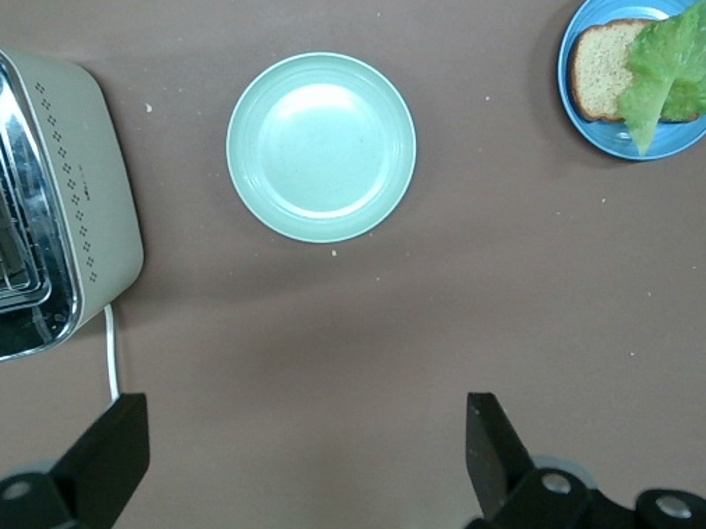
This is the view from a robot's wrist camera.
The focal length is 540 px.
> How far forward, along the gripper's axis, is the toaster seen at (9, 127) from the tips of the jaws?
Approximately 24.0 cm.
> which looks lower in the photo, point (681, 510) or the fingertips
Point (681, 510).
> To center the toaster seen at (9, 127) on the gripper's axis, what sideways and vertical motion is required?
23.7 cm to the left / 9.5 cm up.
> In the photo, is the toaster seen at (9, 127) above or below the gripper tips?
Above.
